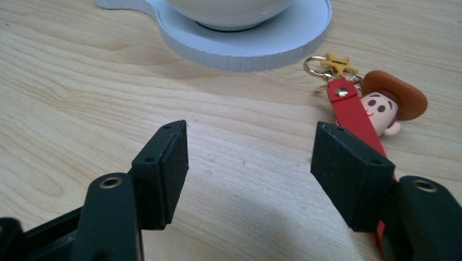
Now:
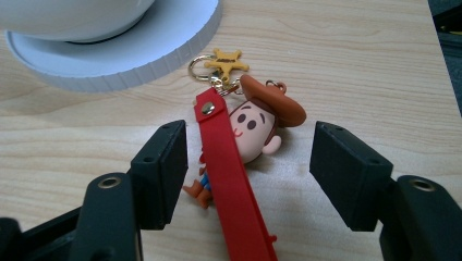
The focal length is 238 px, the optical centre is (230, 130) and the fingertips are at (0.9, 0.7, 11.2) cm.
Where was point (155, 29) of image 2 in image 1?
[279, 29]
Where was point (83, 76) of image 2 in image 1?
[224, 54]
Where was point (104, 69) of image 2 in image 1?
[238, 52]
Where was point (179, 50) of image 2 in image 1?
[301, 48]
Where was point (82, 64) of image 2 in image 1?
[220, 46]
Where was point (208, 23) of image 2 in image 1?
[324, 31]
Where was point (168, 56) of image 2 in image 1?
[293, 50]
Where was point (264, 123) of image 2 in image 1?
[391, 109]
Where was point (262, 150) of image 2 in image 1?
[384, 132]
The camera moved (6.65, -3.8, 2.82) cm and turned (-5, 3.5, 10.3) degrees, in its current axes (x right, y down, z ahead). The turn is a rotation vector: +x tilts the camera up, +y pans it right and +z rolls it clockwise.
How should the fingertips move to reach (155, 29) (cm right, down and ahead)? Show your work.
Match in image 1: (279, 29)
Lens distortion: small
With the camera's turn undone = (279, 29) rotated by (5, -3.5, -10.3) degrees = (245, -2)
Disparity in x = 245 - 155 = 90 px
Pixels from centre = 245 - 230 = 15 px
Depth = (focal length · move right - pixels from centre · move ahead) / disparity = (238 · 6.65 - 15 · 2.82) / 90 = (1582.7 - 42.3) / 90 = 1540.4 / 90 = 17.1 cm
Right of the camera = (x - centre x) · depth / focal length = (155 - 230) · 17.1 / 238 = -5.4 cm
Down from the camera = (y - centre y) · depth / focal length = (29 - 130) · 17.1 / 238 = -7.3 cm
From the fingertips = (right, down, depth) - fingertips = (-5.4, -7.3, 17.1) - (0.9, 0.7, 11.2) = (-6.3, -8.0, 5.9) cm
If I closed now, would that point be between the fingertips? no
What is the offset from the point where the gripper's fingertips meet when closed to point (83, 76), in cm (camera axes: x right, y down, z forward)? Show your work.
Match in image 1: (224, 54)
Lens distortion: small
With the camera's turn undone = (224, 54) rotated by (5, -3.5, -10.3) degrees = (193, 34)
Disparity in x = 193 - 83 = 110 px
Pixels from centre = 193 - 230 = -37 px
Depth = (focal length · move right - pixels from centre · move ahead) / disparity = (238 · 6.65 - (-37) · 2.82) / 110 = (1582.7 - (-104.34)) / 110 = 1687.04 / 110 = 15.3 cm
Right of the camera ≈ -9.6 cm
Down from the camera ≈ -3.5 cm
From the fingertips = (right, down, depth) - fingertips = (-9.6, -3.5, 15.3) - (0.9, 0.7, 11.2) = (-10.5, -4.2, 4.1) cm
If I closed now, would that point be between the fingertips? no
